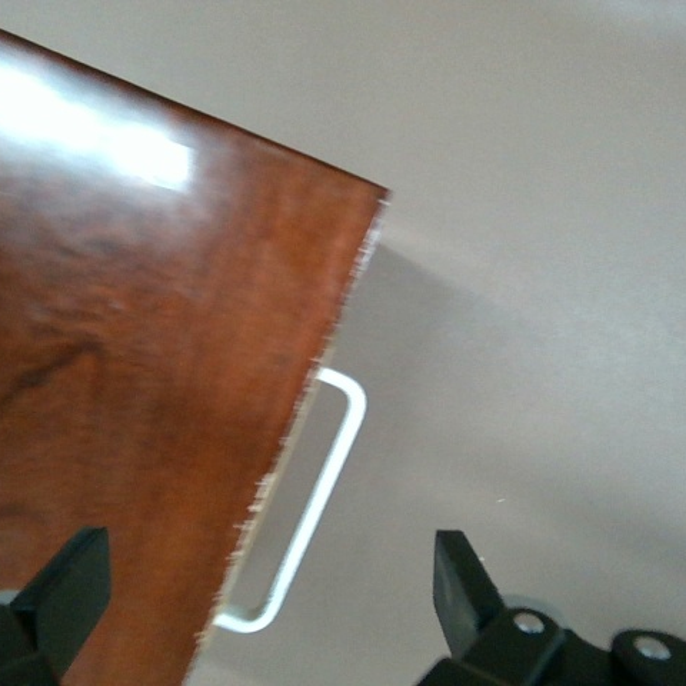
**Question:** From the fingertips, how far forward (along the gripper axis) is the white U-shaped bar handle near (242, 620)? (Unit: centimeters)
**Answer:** 15.8 cm.

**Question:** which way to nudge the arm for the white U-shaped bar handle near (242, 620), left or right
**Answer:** Left.

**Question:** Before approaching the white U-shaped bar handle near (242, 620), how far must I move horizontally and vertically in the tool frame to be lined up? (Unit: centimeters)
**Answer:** Left: 2.8 cm; down: 11.6 cm.

